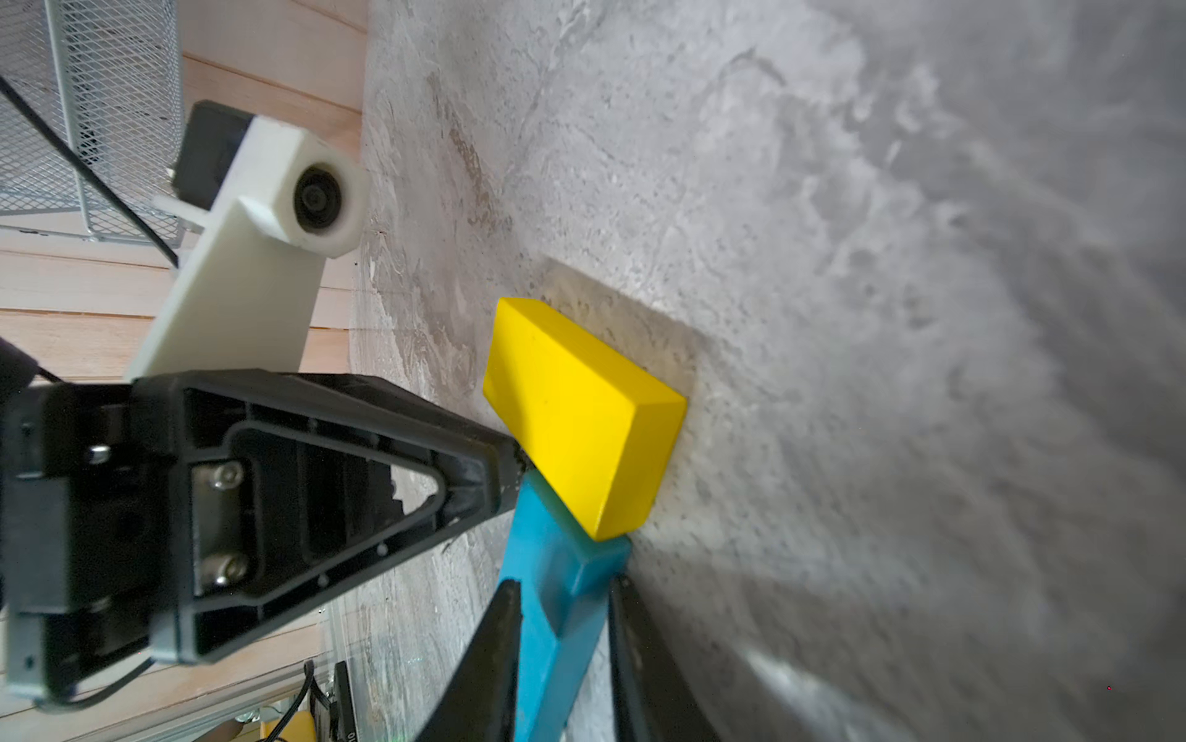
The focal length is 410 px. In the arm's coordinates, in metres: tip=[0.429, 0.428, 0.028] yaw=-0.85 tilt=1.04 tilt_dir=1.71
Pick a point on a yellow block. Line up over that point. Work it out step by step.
Yellow block: pixel (577, 412)
Going straight down, the gripper lands at: (571, 602)
Offset right in the image ≈ 0.009 m
Offset up in the image ≈ 0.042 m
Image right, in the arm's axes = (cos(yaw), sin(yaw)) = (cos(-0.85), sin(-0.85)) = (0.660, -0.751)
Image up, in the arm's axes = (-sin(yaw), cos(yaw)) = (0.751, 0.660)
Move = offset right × image right + offset up × image up = 0.009 × (0.660, -0.751) + 0.042 × (0.751, 0.660) = (0.037, 0.021) m
Target = tip + move = (0.429, 0.428) + (0.037, 0.021) = (0.466, 0.449) m
Length of the move = √(0.037² + 0.021²) = 0.043 m
Lined up before the move (within 0.02 m)? 0.043 ≥ 0.02, so no
